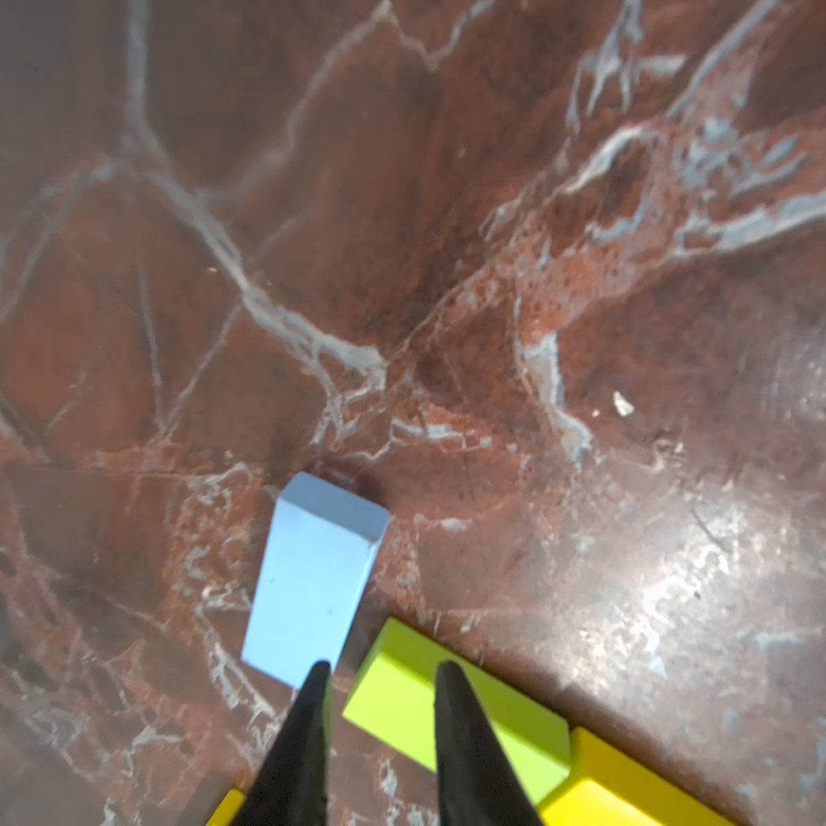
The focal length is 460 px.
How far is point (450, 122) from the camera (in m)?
0.096
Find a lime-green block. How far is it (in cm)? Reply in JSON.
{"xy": [390, 707], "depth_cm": 13.5}
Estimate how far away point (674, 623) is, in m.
0.120
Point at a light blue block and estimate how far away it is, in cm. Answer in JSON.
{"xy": [325, 531], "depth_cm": 12.1}
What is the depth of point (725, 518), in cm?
10.8
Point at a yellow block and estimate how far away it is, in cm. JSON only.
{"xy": [610, 793], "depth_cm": 12.5}
